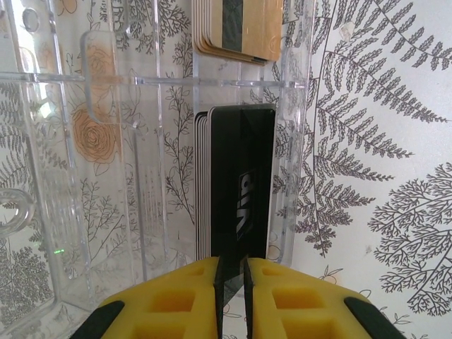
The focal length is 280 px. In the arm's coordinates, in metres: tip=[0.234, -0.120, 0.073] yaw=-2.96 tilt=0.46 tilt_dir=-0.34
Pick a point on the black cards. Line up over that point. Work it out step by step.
Black cards: at (239, 191)
Where the gripper would land: (270, 218)
Gap right in the picture ≈ -0.006 m
Gap up in the picture ≈ 0.021 m
Picture right, in the arm's axes = (cos(yaw), sin(yaw)) = (cos(-2.96), sin(-2.96)) = (-0.984, -0.181)
Picture up, in the arm's axes = (-sin(yaw), cos(yaw)) = (0.181, -0.984)
Move = gap right × picture right + gap up × picture up = -0.006 × (-0.984, -0.181) + 0.021 × (0.181, -0.984) = (0.010, -0.020) m
Goal = tip + move = (0.234, -0.120) + (0.010, -0.020) = (0.244, -0.140) m
Distance to move = √(0.010² + (-0.020)²) = 0.022 m
Lined up before the move (within 0.02 m)? 0.022 ≥ 0.02, so no
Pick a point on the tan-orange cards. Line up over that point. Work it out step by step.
Tan-orange cards: at (240, 28)
Where the gripper would land: (270, 218)
Gap right in the picture ≈ -0.003 m
Gap up in the picture ≈ 0.081 m
Picture right, in the arm's axes = (cos(yaw), sin(yaw)) = (cos(-2.96), sin(-2.96)) = (-0.984, -0.181)
Picture up, in the arm's axes = (-sin(yaw), cos(yaw)) = (0.181, -0.984)
Move = gap right × picture right + gap up × picture up = -0.003 × (-0.984, -0.181) + 0.081 × (0.181, -0.984) = (0.018, -0.079) m
Goal = tip + move = (0.234, -0.120) + (0.018, -0.079) = (0.252, -0.199) m
Distance to move = √(0.018² + (-0.079)²) = 0.081 m
Lined up before the move (within 0.02 m)? 0.081 ≥ 0.02, so no
